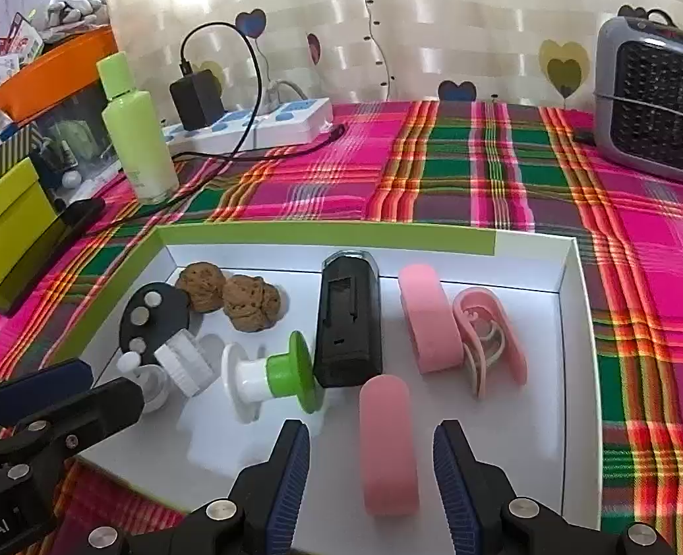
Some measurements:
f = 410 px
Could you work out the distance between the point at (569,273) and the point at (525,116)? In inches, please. approx. 11.4 in
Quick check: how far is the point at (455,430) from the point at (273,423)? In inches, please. approx. 3.4 in
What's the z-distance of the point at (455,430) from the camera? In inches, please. approx. 4.1 in
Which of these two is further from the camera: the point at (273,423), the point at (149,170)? the point at (149,170)
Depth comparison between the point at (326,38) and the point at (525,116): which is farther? the point at (326,38)
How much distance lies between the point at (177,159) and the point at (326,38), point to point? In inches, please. approx. 9.2 in
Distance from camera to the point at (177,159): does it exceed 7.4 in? yep
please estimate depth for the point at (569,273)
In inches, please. approx. 6.3 in
